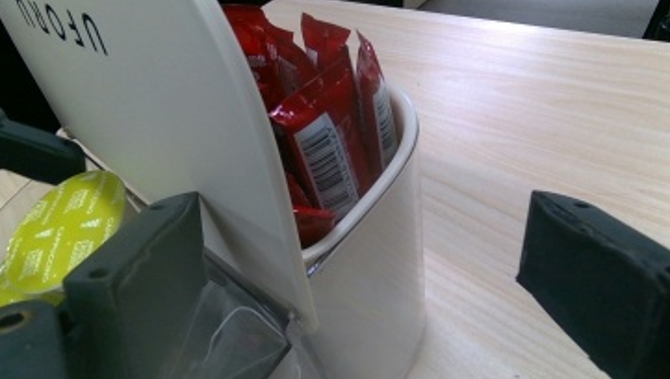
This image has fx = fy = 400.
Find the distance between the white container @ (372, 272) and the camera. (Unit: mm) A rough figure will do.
about 120 mm
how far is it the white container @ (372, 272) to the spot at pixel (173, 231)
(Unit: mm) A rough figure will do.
about 64 mm
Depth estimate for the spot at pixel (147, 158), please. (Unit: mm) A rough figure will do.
about 100 mm
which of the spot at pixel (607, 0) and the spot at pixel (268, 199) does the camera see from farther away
the spot at pixel (607, 0)
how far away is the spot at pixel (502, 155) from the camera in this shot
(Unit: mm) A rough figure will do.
about 291 mm
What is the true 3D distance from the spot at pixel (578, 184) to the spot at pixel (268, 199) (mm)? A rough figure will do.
about 248 mm
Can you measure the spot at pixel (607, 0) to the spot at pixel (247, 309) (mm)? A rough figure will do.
about 1843 mm
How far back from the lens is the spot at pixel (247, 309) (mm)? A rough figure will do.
about 122 mm
